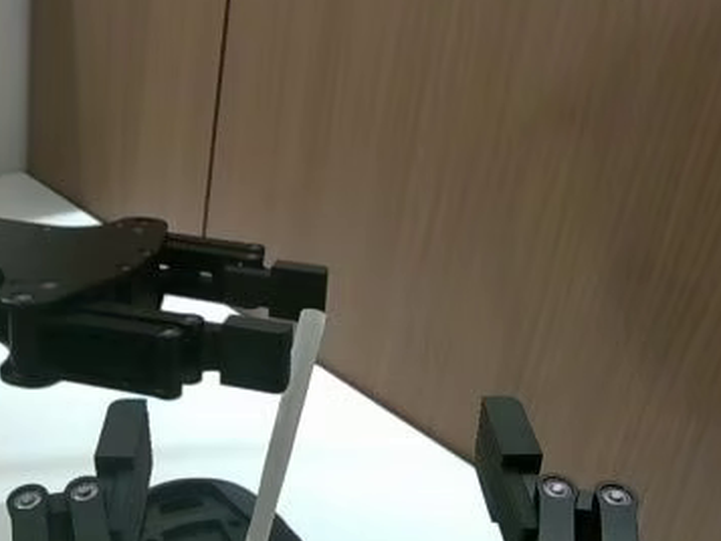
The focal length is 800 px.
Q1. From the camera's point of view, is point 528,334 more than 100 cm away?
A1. No

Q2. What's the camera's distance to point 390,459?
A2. It's 55.1 cm away.

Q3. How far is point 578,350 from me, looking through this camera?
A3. It's 49.1 cm away.

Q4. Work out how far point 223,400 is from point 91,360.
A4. Best guess: 38.0 cm.

